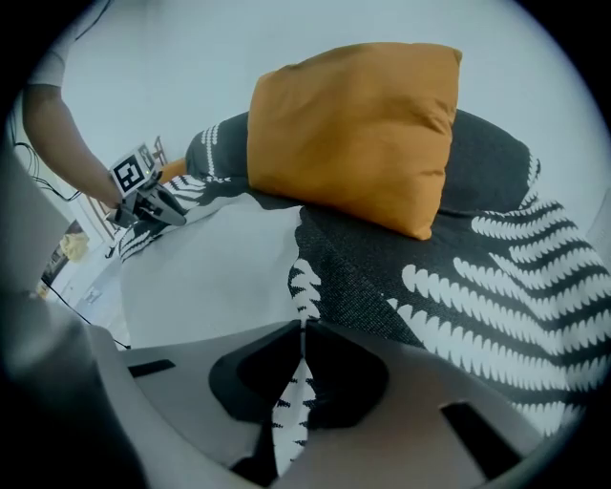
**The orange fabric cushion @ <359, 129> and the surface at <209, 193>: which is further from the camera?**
The surface at <209, 193>.

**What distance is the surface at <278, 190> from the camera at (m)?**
Around 0.358 meters.

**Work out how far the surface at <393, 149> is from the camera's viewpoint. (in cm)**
The depth is 18.0 centimeters.

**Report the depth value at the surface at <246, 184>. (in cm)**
Around 48.6 centimeters.

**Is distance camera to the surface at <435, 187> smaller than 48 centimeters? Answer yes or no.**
yes

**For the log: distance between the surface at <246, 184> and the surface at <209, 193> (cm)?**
About 14.5 centimeters, straight-line.

